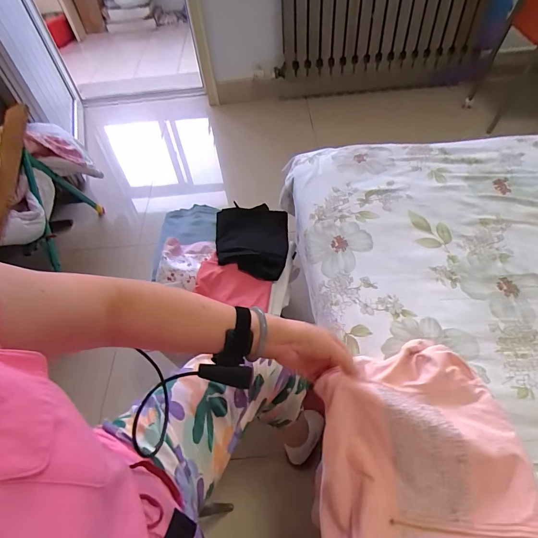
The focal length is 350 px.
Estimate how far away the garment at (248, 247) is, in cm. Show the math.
Endpoints: (262, 203), (262, 280)
True size ~ 20.7 cm
Size in pixels = 280 - 203 = 77 px
Depth = focal length * true size / size in pixels = 350 * 20.7 / 77 = 94.1 cm
